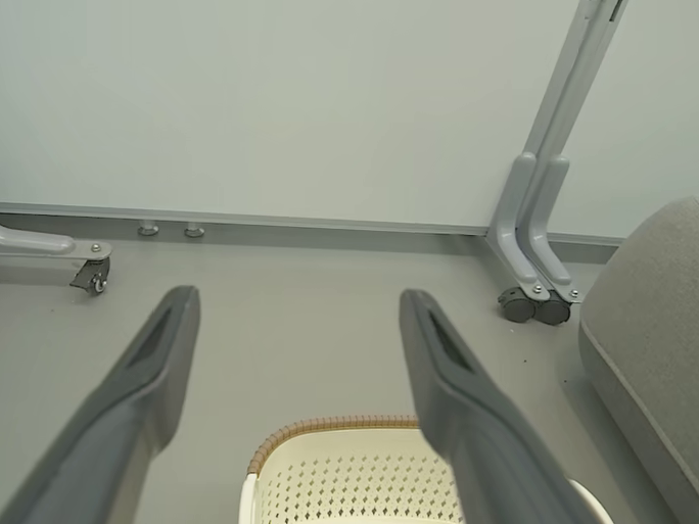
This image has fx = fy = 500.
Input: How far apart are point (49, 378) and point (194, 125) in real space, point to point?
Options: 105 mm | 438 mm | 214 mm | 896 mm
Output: 438 mm
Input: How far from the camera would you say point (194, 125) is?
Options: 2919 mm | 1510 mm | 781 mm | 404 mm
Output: 781 mm
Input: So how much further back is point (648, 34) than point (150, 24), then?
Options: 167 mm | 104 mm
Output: 167 mm
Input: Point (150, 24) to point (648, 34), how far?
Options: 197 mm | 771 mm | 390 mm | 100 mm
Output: 771 mm
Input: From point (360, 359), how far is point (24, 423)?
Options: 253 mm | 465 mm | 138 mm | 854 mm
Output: 465 mm
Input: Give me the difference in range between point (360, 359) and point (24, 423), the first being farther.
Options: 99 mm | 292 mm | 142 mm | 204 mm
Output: 204 mm
